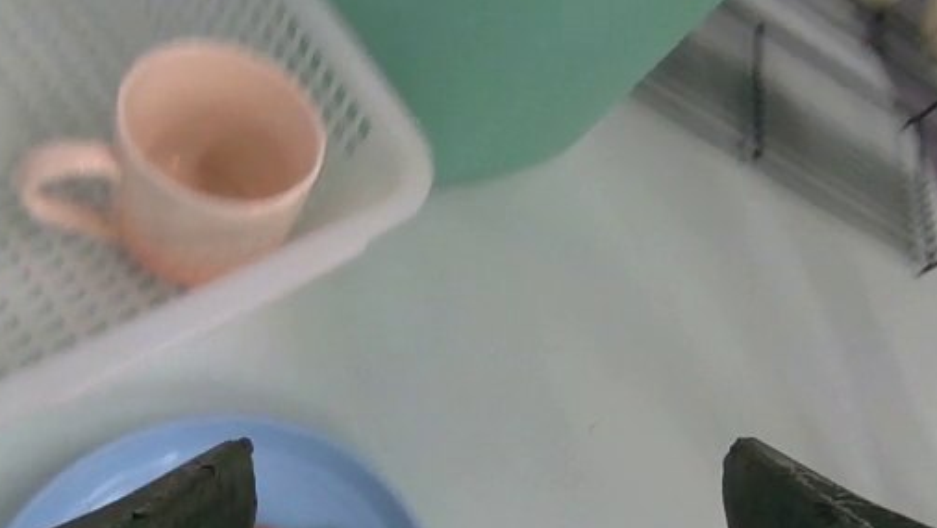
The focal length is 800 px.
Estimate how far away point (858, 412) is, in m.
0.619
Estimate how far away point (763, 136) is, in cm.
70.1
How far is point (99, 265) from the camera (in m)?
0.389
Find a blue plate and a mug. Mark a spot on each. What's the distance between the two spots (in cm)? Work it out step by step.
Blue plate: pixel (324, 497), depth ≈ 38.7 cm
Mug: pixel (210, 163), depth ≈ 42.4 cm
Offset across the image ≈ 18.5 cm
Depth offset = 42.4 - 38.7 = 3.7 cm
Straight-line distance = sqrt(offset across the image^2 + depth offset^2) = sqrt(18.5^2 + 3.7^2) = 18.9 cm
